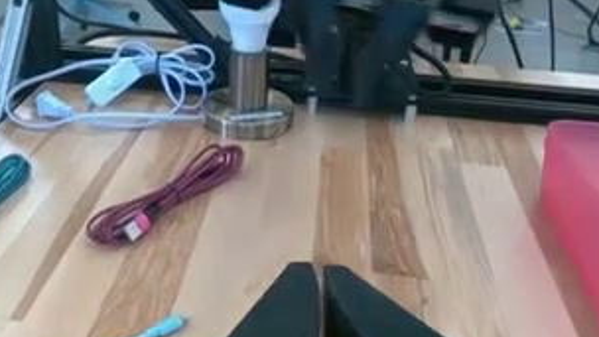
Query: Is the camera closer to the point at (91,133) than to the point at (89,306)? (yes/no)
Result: no
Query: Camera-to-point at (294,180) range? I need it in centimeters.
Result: 57.2
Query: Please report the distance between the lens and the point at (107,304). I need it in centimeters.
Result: 41.1
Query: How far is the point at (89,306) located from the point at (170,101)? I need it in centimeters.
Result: 32.2
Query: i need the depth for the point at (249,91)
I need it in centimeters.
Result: 64.5
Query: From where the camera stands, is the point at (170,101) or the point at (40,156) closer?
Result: point at (40,156)
